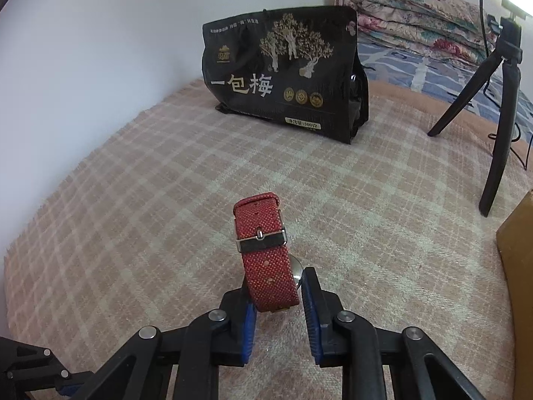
### Would a 40 mm slot accommodate the red woven-strap watch widthwise?
1) No 2) Yes
2

### Tell me the distance from the viewpoint to the blanket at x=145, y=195.
1) 230 mm 2) 331 mm 3) 476 mm
1

### Using depth, how far is the blanket from the black snack bag at x=283, y=76?
1) 1619 mm 2) 820 mm 3) 210 mm 4) 415 mm
3

### In the real world, how long is the red woven-strap watch?
1) 49 mm 2) 83 mm
1

### Can you tell how far the black snack bag is from the camera?
1) 236 mm 2) 385 mm
1

